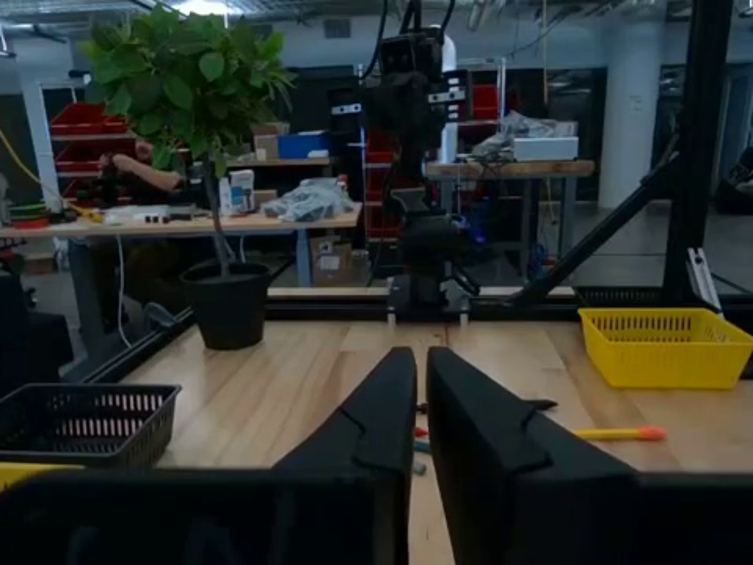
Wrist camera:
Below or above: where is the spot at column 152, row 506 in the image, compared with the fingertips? below
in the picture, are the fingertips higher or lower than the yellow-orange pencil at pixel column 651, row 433 higher
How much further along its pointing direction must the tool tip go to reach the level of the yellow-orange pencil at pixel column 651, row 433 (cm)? 28.2
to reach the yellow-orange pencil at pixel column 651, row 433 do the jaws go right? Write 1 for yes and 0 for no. 1
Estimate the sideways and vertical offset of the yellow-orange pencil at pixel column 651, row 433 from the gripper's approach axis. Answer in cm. 23.0 to the right; 22.1 down
